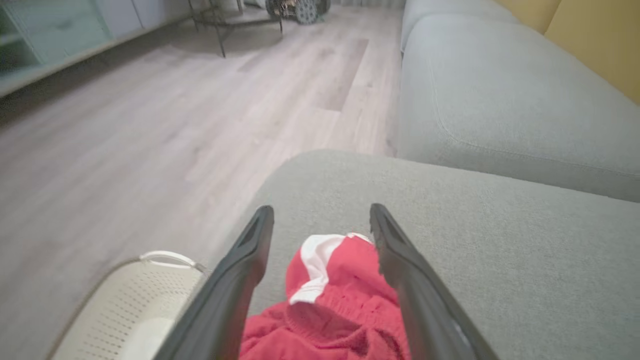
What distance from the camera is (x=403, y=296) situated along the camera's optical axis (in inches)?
2.87

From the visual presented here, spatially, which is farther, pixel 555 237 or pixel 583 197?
pixel 583 197

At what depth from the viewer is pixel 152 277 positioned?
1.670ft

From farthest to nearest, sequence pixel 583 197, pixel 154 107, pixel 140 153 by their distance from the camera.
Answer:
pixel 154 107 > pixel 140 153 > pixel 583 197

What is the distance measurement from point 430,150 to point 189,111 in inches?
43.72

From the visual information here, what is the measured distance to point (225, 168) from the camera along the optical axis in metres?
0.894

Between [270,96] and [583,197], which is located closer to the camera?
[583,197]

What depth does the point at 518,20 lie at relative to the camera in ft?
3.939

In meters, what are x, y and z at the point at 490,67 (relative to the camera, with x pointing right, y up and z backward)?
(0.454, 0.327, -0.631)

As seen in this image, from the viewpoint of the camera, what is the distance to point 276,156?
93.9 cm

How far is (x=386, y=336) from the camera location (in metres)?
0.156

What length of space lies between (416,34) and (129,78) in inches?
62.74

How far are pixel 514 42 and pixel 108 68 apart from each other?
2165 millimetres

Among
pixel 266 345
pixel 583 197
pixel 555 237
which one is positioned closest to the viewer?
pixel 266 345

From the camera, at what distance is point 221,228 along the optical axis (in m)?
0.715

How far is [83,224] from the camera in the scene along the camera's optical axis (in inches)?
28.32

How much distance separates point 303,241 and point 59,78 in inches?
81.83

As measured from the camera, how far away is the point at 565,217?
0.281 meters

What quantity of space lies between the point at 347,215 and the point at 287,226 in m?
0.072

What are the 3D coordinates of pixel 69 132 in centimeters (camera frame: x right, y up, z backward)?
(-111.0, 25.7, -103.2)

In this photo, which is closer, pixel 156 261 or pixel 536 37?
pixel 156 261

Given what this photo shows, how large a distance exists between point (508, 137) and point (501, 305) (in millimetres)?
372

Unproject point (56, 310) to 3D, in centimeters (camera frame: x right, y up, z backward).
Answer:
(-63.6, -29.0, -54.9)
